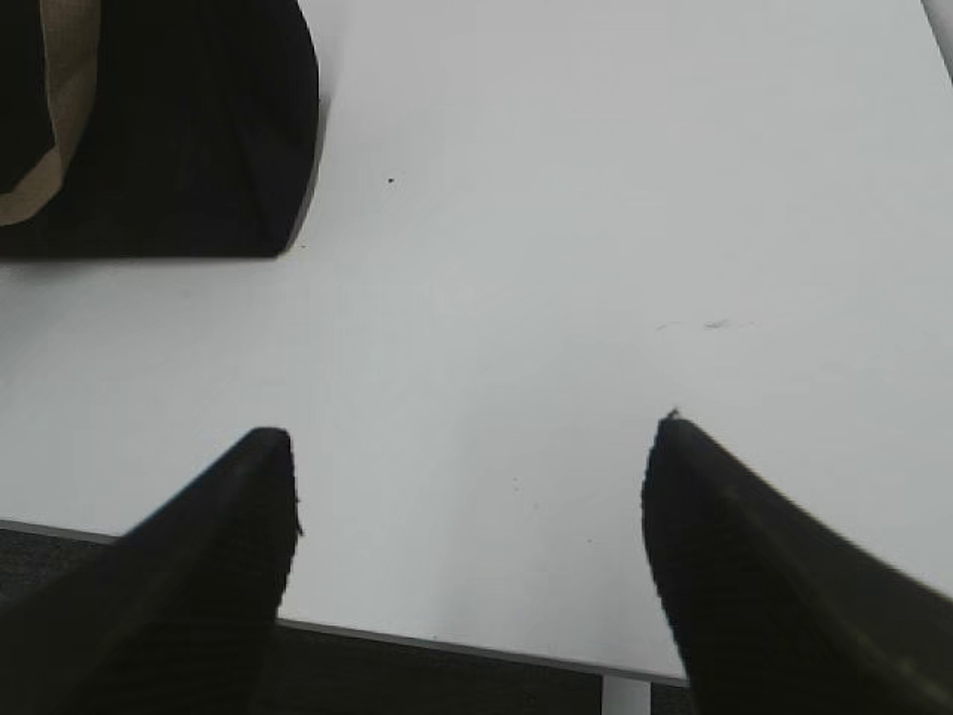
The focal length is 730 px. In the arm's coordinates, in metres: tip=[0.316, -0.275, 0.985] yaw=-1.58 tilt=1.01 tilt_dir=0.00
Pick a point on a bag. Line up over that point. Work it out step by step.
Bag: at (166, 134)
Where the gripper would land: (471, 683)
Error right in the image: about -0.148 m
Error up in the image: about 0.239 m
Image right, in the arm's axes = (cos(yaw), sin(yaw)) = (cos(-1.58), sin(-1.58)) = (-0.009, -1.000)
Image up, in the arm's axes = (-sin(yaw), cos(yaw)) = (1.000, -0.009)
Move = error right * image right + error up * image up = -0.148 * (-0.009, -1.000) + 0.239 * (1.000, -0.009) = (0.240, 0.146) m
Goal = tip + move = (0.316, -0.275) + (0.240, 0.146) = (0.556, -0.129) m
Length of the move = sqrt(0.240^2 + 0.146^2) = 0.281 m
Lined up before the move (within 0.02 m)? 0.281 >= 0.02, so no
